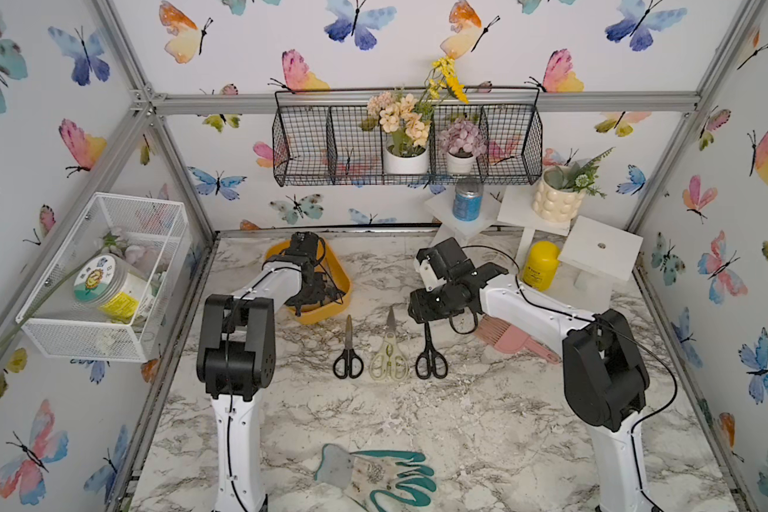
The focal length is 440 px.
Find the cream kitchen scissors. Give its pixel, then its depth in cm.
(390, 359), 98.3 cm
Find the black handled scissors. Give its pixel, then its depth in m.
(350, 362), 0.983 m
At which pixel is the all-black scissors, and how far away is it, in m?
(428, 363), 0.983 m
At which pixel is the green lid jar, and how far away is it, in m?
(98, 278), 0.653 m
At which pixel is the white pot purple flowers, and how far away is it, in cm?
(463, 142), 89.9 cm
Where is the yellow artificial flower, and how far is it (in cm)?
(447, 66), 83.3 cm
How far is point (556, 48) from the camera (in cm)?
90.4
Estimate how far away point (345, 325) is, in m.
1.050
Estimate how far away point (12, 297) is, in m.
0.606
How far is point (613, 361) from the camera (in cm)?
58.8
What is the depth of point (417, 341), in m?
1.022
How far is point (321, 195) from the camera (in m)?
1.198
